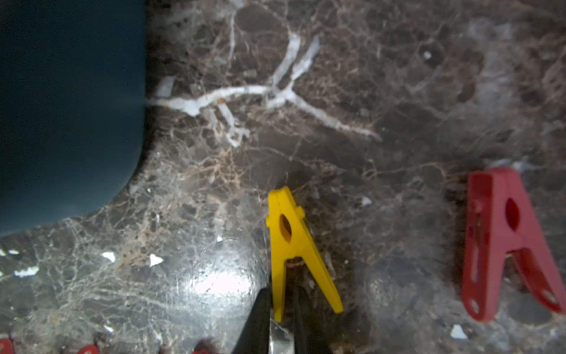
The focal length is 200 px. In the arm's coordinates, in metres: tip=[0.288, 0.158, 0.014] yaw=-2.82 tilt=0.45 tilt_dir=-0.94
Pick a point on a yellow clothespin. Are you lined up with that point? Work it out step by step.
Yellow clothespin: pixel (291, 242)
Going straight down, the gripper lands at: (281, 295)
Gap right in the image ~ 0.005 m
Gap up in the image ~ 0.027 m
Image right, in the arm's axes = (cos(yaw), sin(yaw)) = (cos(-2.82), sin(-2.82)) = (-0.949, -0.316)
Image up, in the arm's axes = (-sin(yaw), cos(yaw)) = (0.316, -0.949)
Move = gap right * image right + gap up * image up = 0.005 * (-0.949, -0.316) + 0.027 * (0.316, -0.949) = (0.004, -0.027) m
Goal = tip + move = (0.288, 0.158) + (0.004, -0.027) = (0.292, 0.131) m
Distance to move = sqrt(0.004**2 + (-0.027)**2) = 0.027 m
Lined up (within 0.02 m)? 0.027 >= 0.02, so no
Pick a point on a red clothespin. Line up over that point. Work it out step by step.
Red clothespin: pixel (502, 239)
Going straight down, the gripper lands at: (281, 295)
Gap right in the image ~ 0.084 m
Gap up in the image ~ 0.032 m
Image right, in the arm's axes = (cos(yaw), sin(yaw)) = (cos(-2.82), sin(-2.82)) = (-0.949, -0.316)
Image up, in the arm's axes = (-sin(yaw), cos(yaw)) = (0.316, -0.949)
Move = gap right * image right + gap up * image up = 0.084 * (-0.949, -0.316) + 0.032 * (0.316, -0.949) = (-0.070, -0.057) m
Goal = tip + move = (0.288, 0.158) + (-0.070, -0.057) = (0.218, 0.101) m
Distance to move = sqrt((-0.070)**2 + (-0.057)**2) = 0.090 m
Lined up to begin with (within 0.02 m)? 0.090 >= 0.02, so no
